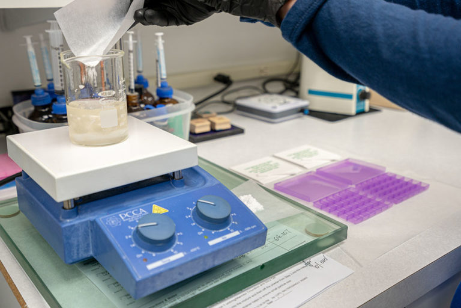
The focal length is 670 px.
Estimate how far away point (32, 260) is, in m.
0.878
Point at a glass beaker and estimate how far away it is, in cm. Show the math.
Position in the image: (95, 97)
Endpoints: (92, 55), (100, 144)
Apparent size = √((100 − 92)² + (144 − 55)²) = 89 px
Actual size ≈ 12.1 cm
Distance from the camera = focal length × actual size / apparent size = 670 × 12.1 / 89 = 91.1 cm
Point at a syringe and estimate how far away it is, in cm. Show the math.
Position in the image: (38, 92)
Endpoints: (29, 35), (42, 121)
Apparent size = √((42 − 29)² + (121 − 35)²) = 87 px
Actual size ≈ 14.6 cm
Distance from the camera = focal length × actual size / apparent size = 670 × 14.6 / 87 = 112.4 cm
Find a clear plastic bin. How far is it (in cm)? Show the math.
Position in the image: (151, 117)
Endpoints: (12, 118), (191, 115)
Apparent size = √((191 − 12)² + (118 − 115)²) = 179 px
Actual size ≈ 31.2 cm
Distance from the camera = focal length × actual size / apparent size = 670 × 31.2 / 179 = 116.8 cm
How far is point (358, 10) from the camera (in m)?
0.793
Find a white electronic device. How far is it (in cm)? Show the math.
Position in the image: (272, 107)
Endpoints: (236, 106), (307, 107)
Apparent size = √((307 − 236)² + (107 − 106)²) = 71 px
Actual size ≈ 15.5 cm
Distance from the camera = focal length × actual size / apparent size = 670 × 15.5 / 71 = 146.3 cm
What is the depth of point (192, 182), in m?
0.903
